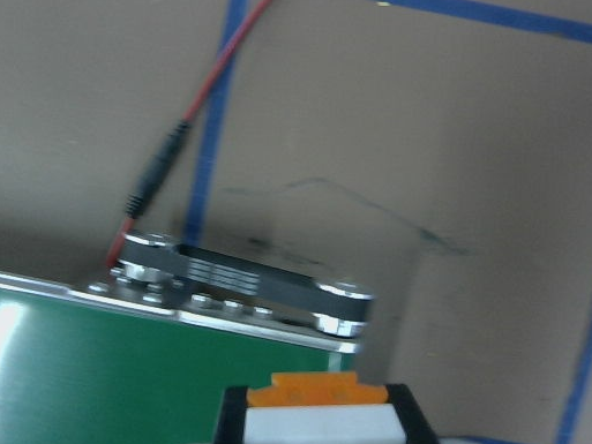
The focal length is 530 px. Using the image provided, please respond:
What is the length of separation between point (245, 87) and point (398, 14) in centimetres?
9.2

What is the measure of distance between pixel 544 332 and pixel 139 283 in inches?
9.03

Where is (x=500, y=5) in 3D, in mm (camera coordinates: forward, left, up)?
(292, -111, 118)

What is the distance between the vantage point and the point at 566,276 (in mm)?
311

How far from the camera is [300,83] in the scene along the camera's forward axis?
0.292 meters

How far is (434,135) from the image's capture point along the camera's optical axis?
298mm

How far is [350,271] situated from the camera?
305 mm

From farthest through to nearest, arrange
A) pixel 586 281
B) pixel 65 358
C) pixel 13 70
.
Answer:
pixel 586 281, pixel 13 70, pixel 65 358

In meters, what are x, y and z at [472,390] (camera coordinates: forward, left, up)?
(0.316, -0.103, -0.098)

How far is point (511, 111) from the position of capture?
299 millimetres

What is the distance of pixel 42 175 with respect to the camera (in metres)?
0.291

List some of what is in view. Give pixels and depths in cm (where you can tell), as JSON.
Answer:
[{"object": "brown table", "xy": [456, 115], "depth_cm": 29.8}, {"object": "red wire", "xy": [239, 34]}]

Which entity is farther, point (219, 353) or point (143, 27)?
point (143, 27)

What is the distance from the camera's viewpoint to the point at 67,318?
0.229 meters

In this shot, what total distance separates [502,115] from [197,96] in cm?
16.8

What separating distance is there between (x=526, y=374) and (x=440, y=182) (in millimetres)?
124

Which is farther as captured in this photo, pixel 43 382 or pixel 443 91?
pixel 443 91

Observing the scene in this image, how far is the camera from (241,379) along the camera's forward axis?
0.233 meters
